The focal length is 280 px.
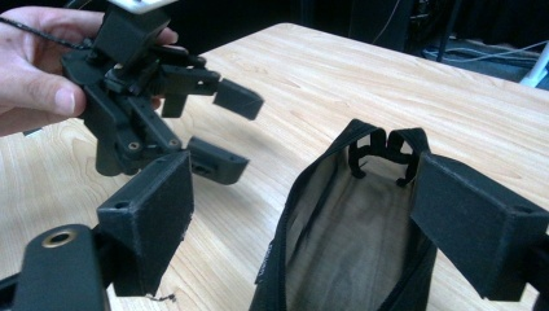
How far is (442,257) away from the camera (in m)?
0.21

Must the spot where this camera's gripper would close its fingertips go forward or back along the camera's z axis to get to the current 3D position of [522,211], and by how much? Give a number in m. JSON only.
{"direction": "back", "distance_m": 0.050}

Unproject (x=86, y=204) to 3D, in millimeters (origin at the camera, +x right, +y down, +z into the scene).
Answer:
(-189, 49, 281)

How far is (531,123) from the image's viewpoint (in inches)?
12.49

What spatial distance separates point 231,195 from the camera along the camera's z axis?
27.5 centimetres

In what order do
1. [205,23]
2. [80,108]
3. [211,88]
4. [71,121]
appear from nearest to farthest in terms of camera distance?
[80,108] < [211,88] < [71,121] < [205,23]

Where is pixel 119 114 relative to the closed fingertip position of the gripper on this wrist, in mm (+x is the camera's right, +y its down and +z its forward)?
(-105, -32, 63)

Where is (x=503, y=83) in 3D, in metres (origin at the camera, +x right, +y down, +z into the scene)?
(0.315, -0.098, 0.384)

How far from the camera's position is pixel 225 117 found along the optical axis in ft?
1.23

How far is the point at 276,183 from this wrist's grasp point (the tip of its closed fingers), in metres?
0.17

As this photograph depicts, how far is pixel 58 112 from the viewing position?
0.570 feet

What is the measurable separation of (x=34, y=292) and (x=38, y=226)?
11.42 inches

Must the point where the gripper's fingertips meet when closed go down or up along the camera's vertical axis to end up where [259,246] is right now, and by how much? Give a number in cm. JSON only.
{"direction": "down", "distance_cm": 6.9}

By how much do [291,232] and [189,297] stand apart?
0.297 ft

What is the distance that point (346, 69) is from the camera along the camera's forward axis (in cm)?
45.0

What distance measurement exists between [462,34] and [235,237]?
2181 millimetres

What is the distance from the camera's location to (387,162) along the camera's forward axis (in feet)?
0.92

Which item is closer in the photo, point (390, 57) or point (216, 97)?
point (216, 97)

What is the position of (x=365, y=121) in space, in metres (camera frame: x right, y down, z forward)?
(0.112, -0.042, 0.345)

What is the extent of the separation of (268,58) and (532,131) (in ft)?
1.25

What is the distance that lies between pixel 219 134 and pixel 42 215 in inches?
7.74

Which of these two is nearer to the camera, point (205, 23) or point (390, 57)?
point (390, 57)

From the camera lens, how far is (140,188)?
0.07 m

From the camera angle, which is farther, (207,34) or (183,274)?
(207,34)

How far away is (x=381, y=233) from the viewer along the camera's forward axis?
23.0 centimetres

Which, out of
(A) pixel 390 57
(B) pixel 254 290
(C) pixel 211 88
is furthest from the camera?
(A) pixel 390 57

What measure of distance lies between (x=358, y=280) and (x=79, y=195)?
28.3cm
